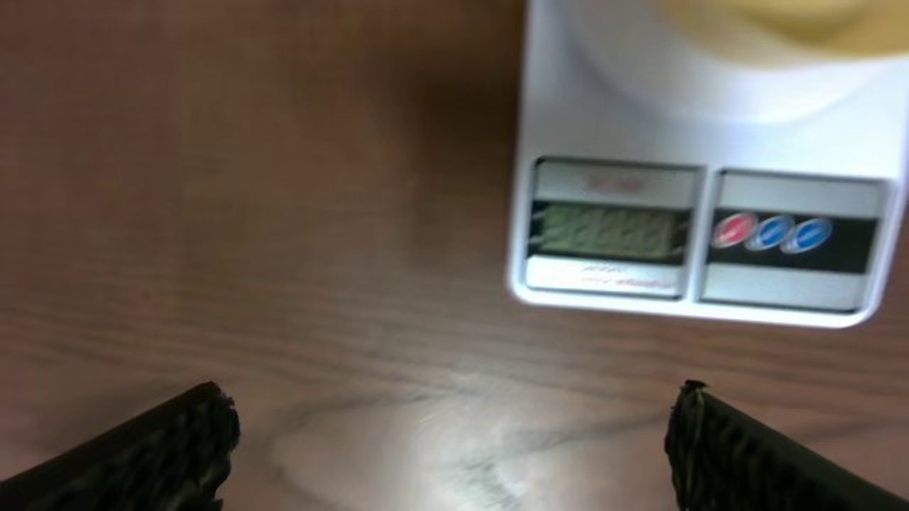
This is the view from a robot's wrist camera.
Looking at this image, is the display too wide for a gripper whose fingers open to 0.34 inches?
1: Yes 2: No
1

Please state how far the scale near column 708, row 203 has to travel left/right, up/down and forward/back, in directions relative to the camera, to get to the display near column 601, row 232.
1: right: 1.6 inches, down: 0.4 inches, forward: 0.2 inches 2: left: 1.6 inches, down: 0.4 inches, forward: 0.2 inches
2

